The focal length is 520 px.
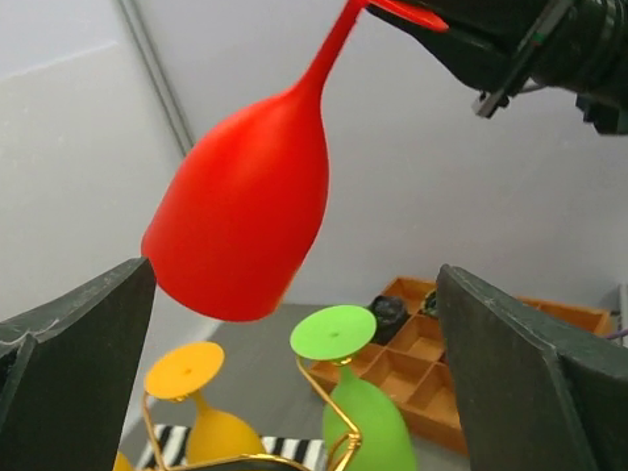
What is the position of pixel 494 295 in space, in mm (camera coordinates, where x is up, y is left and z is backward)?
(-13, -40, -115)

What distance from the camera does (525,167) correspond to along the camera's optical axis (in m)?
0.77

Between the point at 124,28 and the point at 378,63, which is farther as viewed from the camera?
the point at 124,28

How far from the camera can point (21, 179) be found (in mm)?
742

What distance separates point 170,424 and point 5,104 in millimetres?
553

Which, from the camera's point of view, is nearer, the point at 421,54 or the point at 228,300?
the point at 228,300

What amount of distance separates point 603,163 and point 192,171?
672 mm

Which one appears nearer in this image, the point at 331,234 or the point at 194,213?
the point at 194,213

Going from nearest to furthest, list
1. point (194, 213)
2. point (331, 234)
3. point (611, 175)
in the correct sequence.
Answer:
point (194, 213) → point (611, 175) → point (331, 234)

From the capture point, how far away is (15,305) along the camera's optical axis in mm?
734

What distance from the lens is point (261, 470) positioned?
1.161 ft

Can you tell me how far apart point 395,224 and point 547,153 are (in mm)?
276

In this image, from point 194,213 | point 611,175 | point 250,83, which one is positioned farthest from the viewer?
point 250,83

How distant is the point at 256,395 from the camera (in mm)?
842

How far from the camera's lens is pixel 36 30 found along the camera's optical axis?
2.498 ft

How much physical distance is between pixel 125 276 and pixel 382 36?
71.6 centimetres

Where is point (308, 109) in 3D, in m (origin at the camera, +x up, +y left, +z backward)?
(0.056, 0.002, -0.228)

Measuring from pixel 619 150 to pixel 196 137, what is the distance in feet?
2.37

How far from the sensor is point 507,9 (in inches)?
8.98

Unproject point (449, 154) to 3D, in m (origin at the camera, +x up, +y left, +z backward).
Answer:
(0.127, -0.212, -0.807)

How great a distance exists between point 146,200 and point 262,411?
0.43 meters

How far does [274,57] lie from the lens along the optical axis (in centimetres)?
84.8

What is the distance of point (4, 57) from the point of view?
72.1cm
